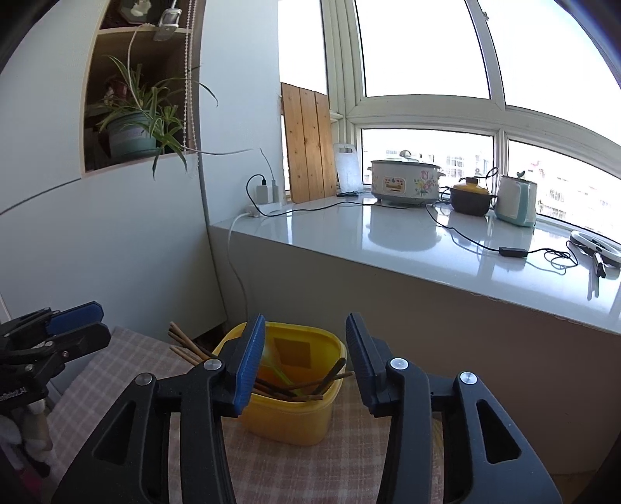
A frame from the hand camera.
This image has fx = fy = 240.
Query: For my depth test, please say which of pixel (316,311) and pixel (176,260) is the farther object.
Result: pixel (176,260)
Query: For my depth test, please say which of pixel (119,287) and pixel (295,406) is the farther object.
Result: pixel (119,287)
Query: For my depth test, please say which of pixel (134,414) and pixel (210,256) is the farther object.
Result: pixel (210,256)
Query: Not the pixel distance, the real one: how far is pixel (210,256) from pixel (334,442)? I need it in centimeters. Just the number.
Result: 55.1
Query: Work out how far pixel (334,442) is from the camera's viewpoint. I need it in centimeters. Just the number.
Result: 24.4
